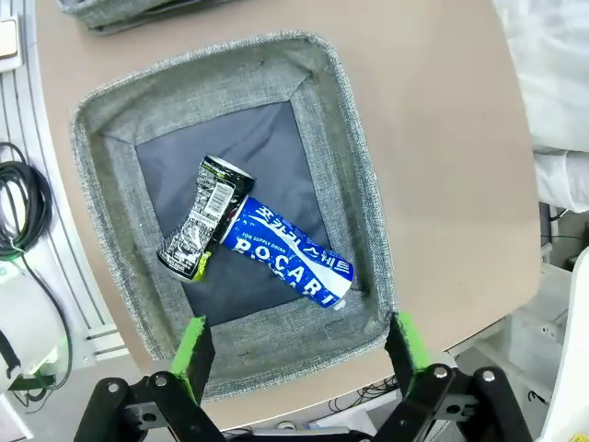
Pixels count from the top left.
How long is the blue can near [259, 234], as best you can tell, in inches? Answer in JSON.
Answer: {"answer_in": 4.9}
